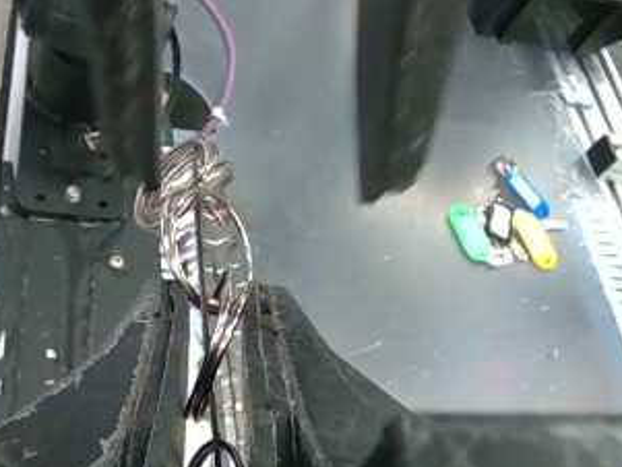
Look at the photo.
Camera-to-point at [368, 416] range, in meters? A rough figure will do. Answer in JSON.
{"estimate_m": 0.08}

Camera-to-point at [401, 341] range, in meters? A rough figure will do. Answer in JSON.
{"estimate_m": 0.56}

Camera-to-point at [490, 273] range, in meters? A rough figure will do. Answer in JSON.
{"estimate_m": 0.63}

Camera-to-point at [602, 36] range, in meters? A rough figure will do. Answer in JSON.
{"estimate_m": 0.81}

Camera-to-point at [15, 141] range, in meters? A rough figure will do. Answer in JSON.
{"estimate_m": 0.52}

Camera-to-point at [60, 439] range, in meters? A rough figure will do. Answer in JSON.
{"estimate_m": 0.07}

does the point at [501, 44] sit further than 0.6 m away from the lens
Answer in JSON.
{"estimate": true}

